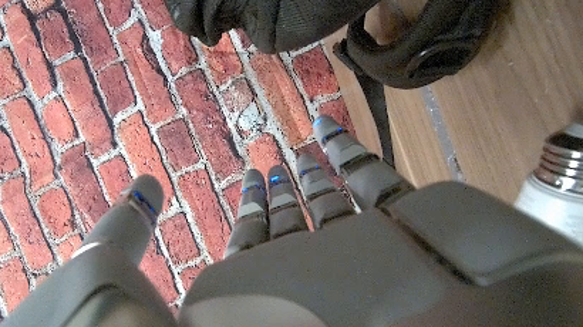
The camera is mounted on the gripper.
(1) Give me the depth of pixel x=53, y=74. Report lengths in millimetres.
Solution: 543
(2) When you look at this photo, can you tell me which of the two, pixel x=494, y=31 or the lightbulb @ x=578, y=196, is positioned farther away from the camera that took it?
Solution: pixel x=494, y=31
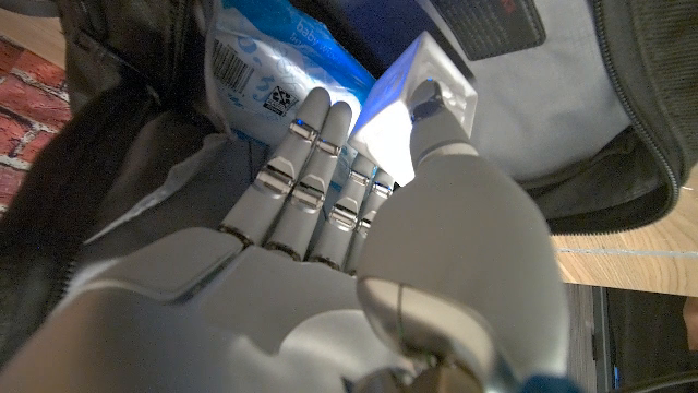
(3) Give me the depth of pixel x=302, y=31. Report lengths in millimetres.
Solution: 152
(4) When you look at this photo, can you tell me which of the two, pixel x=612, y=209 or pixel x=506, y=31, is positioned farther away from the camera that took it?
Solution: pixel x=612, y=209
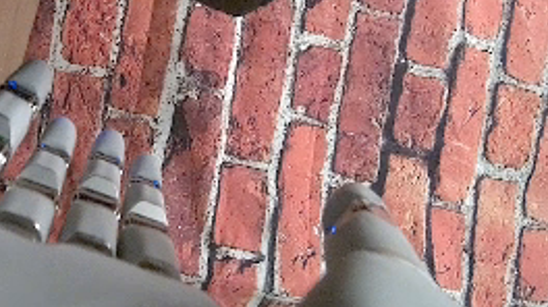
(5) Give me the depth of pixel x=30, y=54. Report lengths in millimetres.
Solution: 443
(6) When you look at this photo, can you tell me which of the two, pixel x=522, y=231 or pixel x=175, y=59, is positioned farther away from the camera that took it?
Solution: pixel x=522, y=231
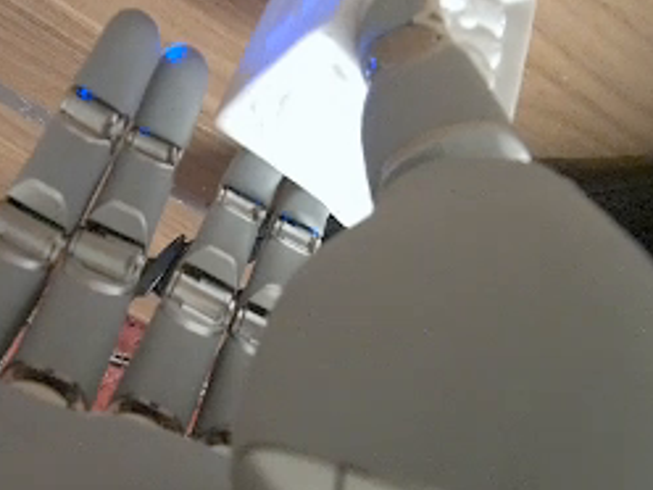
(7) Give me the depth of pixel x=649, y=198. Report lengths in millimetres.
Solution: 233
(8) When you look at this photo, can you tell me which of the two, pixel x=3, y=109 or pixel x=204, y=17, is positioned farther away from the camera that took it?
Solution: pixel x=3, y=109
